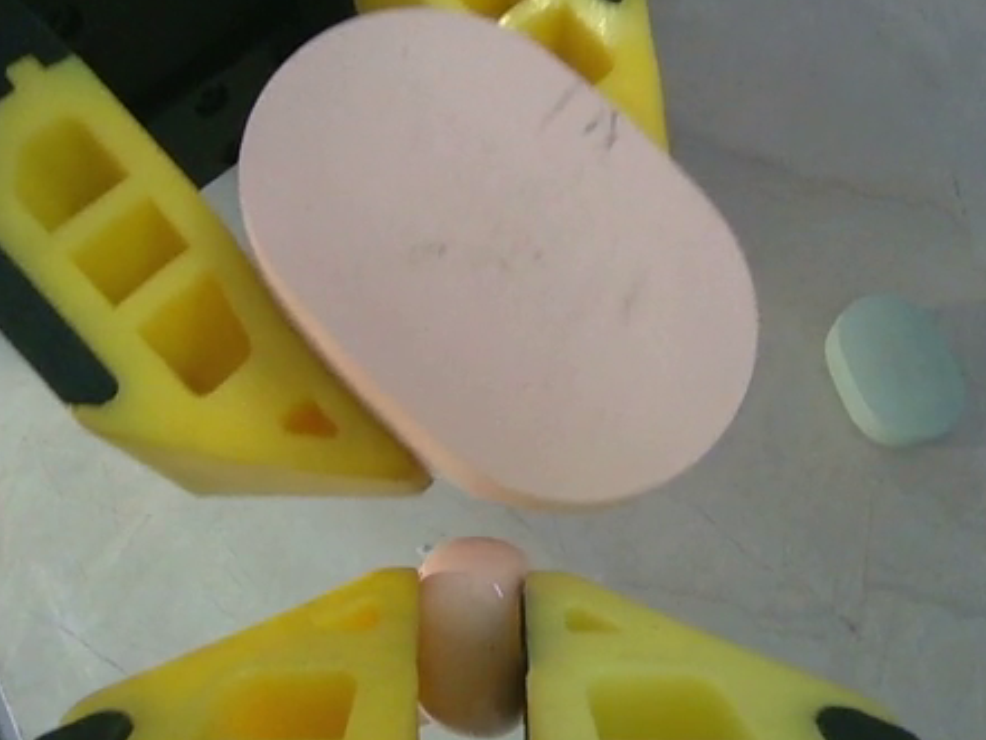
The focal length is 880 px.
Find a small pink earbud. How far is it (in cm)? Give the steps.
Pixel: (470, 644)
Endpoints: (473, 537), (473, 736)
Apparent size = 736 - 537 = 199 px
True size ≈ 2.0 cm
Depth = focal length × true size / apparent size = 880 × 2.0 / 199 = 8.8 cm
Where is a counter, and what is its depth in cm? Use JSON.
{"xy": [828, 19], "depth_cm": 43.7}
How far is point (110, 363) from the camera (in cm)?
9.3
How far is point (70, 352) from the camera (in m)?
0.09
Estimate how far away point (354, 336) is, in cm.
8.5
